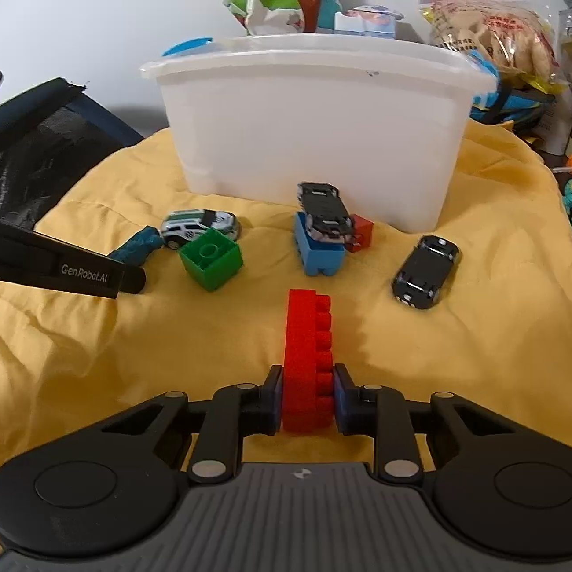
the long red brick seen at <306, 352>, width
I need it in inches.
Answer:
Approximately 0.8 inches.
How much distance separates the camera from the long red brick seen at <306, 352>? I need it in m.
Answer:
Approximately 0.138 meters.
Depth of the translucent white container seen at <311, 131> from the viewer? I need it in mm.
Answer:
Approximately 217 millimeters.
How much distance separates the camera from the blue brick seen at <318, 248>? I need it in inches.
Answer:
Approximately 8.2 inches.
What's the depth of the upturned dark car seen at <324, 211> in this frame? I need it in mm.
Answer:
Approximately 216 millimeters.
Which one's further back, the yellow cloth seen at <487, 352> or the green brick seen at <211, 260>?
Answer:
The green brick.
